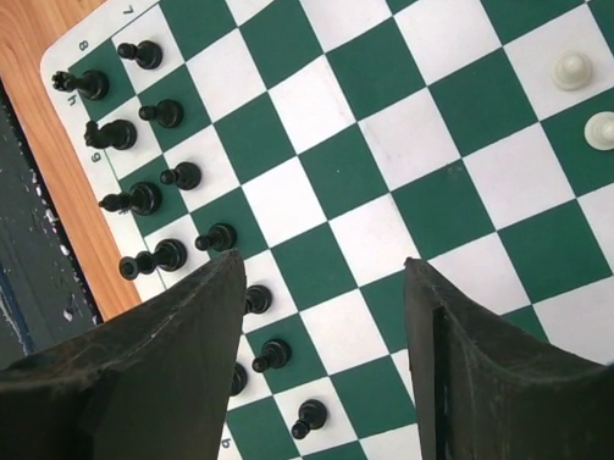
With respect to the gripper tips, the lateral displacement of the black pawn at (314, 414) is 9mm left.
With respect to the gripper tips, the lateral displacement of the board at (379, 133) is 23mm right.
The board at (379, 133) lies ahead of the gripper tips, along the gripper axis, by 106mm.
From where the picture was taken, the black pawn at (314, 414) is about 276mm away.
